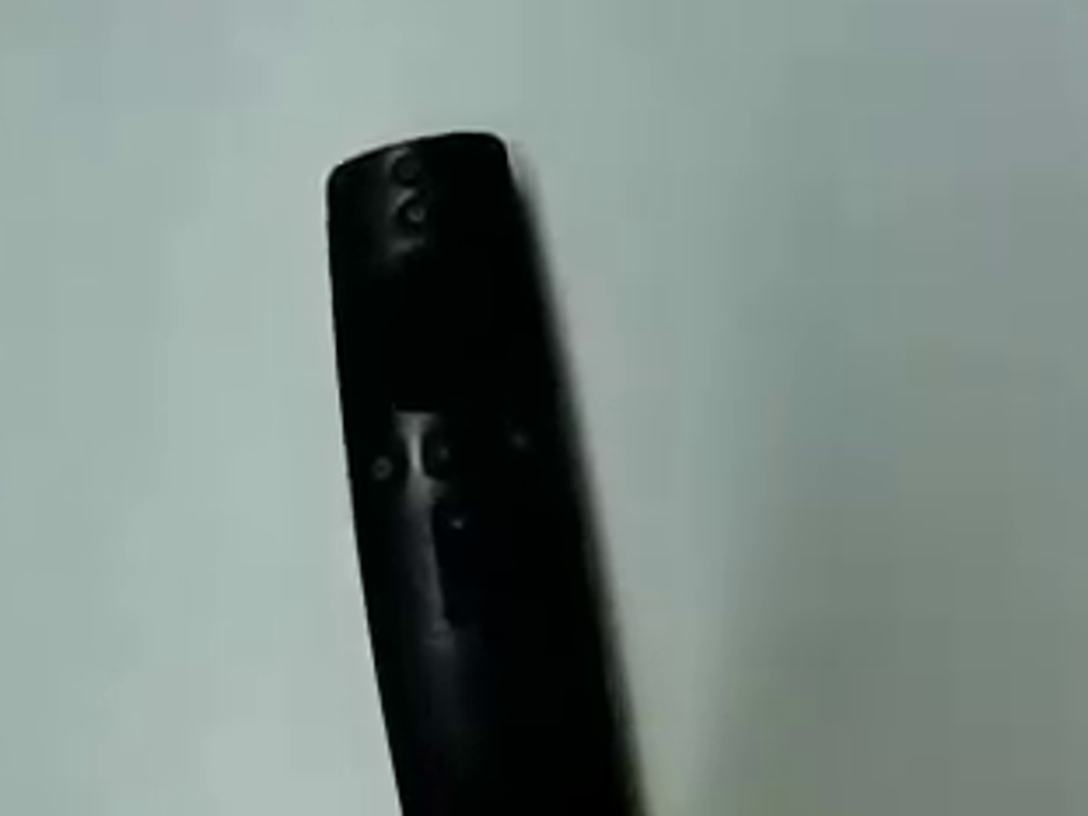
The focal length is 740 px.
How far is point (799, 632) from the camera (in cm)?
12.9
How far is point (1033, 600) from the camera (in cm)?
12.7
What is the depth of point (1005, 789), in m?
0.121
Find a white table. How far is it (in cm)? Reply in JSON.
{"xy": [925, 306], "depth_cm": 13.9}
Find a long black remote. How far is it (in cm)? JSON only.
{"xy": [467, 551], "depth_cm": 11.4}
